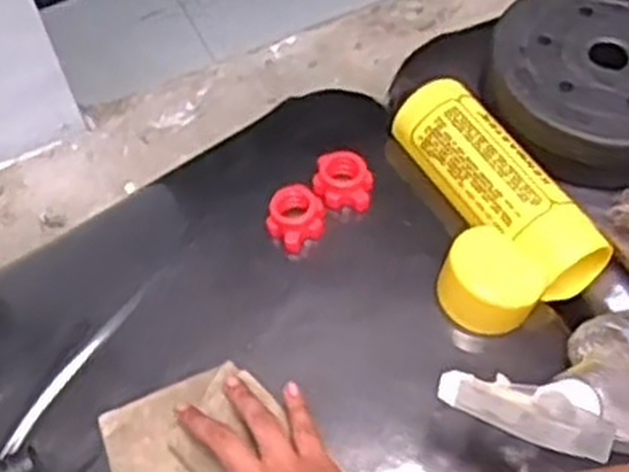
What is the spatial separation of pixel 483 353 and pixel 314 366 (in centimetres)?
11.9

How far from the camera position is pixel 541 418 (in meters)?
0.499

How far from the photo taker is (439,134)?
709 millimetres

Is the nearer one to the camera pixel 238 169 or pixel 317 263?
pixel 317 263

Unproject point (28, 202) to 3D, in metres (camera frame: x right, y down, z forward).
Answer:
(-0.416, -0.049, 1.394)

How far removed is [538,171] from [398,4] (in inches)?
37.36

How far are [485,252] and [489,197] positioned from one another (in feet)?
0.174

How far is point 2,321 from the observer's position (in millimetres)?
745

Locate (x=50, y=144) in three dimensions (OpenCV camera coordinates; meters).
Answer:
(-0.395, -0.138, 1.438)

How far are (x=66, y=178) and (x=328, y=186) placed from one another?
2.697 ft

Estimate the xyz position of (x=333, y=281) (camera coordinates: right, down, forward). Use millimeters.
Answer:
(13, 31, 675)

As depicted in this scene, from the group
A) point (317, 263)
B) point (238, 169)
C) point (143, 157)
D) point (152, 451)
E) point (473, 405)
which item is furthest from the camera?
point (143, 157)

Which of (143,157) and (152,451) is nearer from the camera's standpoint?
(152,451)

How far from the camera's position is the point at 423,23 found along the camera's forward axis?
61.37 inches

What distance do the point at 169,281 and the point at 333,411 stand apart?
0.170 m

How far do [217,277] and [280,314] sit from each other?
67mm

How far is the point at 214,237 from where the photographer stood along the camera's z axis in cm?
71.7

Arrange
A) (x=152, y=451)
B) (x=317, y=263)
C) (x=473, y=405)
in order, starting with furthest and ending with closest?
(x=317, y=263), (x=152, y=451), (x=473, y=405)

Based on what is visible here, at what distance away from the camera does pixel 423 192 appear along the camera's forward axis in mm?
718

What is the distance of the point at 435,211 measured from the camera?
710 mm

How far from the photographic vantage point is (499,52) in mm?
724

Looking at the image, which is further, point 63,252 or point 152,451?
point 63,252

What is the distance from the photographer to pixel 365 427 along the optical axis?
2.010 feet
